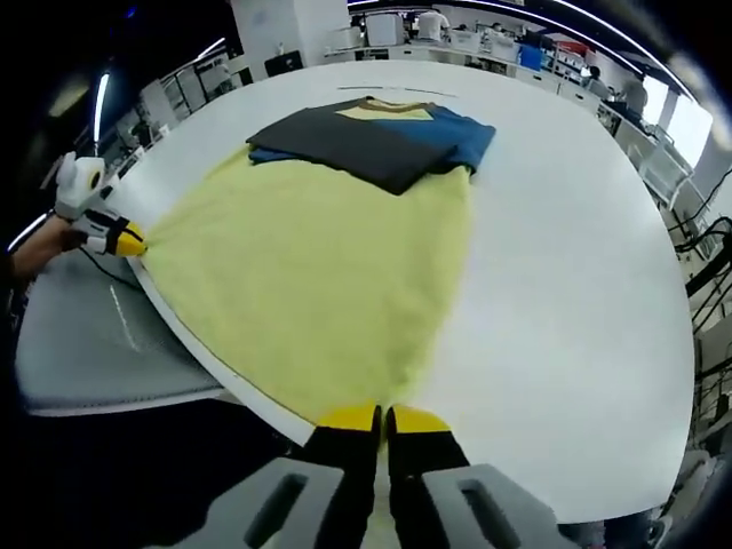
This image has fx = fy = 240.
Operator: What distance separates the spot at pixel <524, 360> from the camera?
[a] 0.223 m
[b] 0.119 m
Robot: [b]
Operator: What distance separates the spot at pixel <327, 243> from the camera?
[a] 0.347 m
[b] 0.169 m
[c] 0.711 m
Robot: [b]
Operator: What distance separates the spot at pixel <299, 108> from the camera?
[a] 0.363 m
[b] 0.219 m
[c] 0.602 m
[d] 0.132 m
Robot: [a]
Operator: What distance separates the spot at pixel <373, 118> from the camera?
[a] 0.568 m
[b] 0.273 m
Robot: [b]
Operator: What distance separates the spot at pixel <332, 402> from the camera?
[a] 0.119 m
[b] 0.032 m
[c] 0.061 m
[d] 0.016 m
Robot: [a]
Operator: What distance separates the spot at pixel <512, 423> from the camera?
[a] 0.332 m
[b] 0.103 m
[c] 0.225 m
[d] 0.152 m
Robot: [b]
